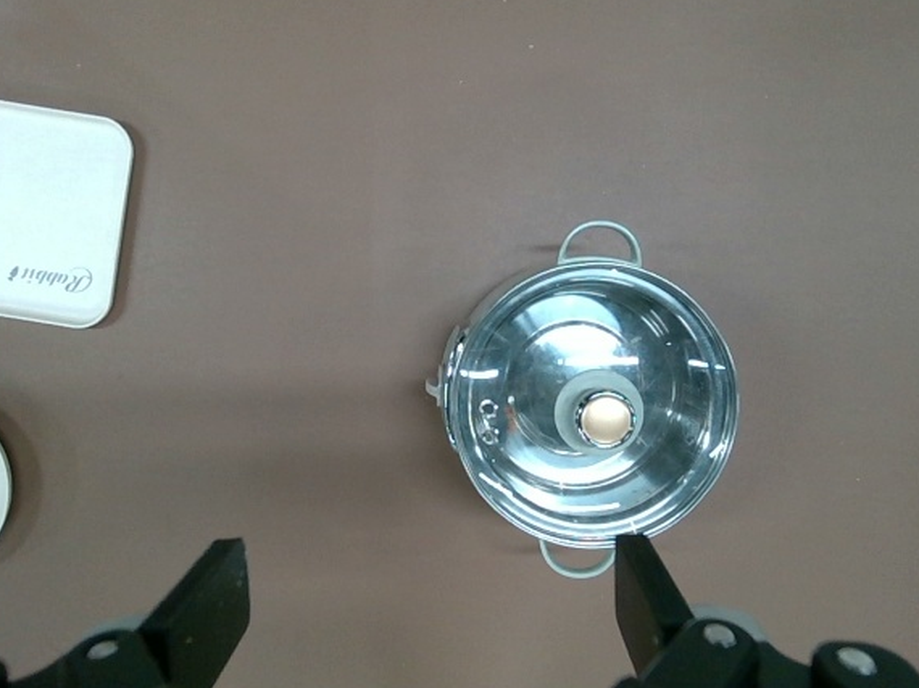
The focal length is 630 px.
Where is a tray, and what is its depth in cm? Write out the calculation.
Location: (34, 213)
Endpoints: (17, 318), (46, 108)
Apparent size = √((46 − 17)² + (318 − 108)²) = 212 px
Real size ≈ 22.1 cm
Depth = focal length × real size / apparent size = 630 × 22.1 / 212 = 65.7 cm
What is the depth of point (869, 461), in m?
0.65
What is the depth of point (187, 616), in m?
0.12
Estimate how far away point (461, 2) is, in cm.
63.8
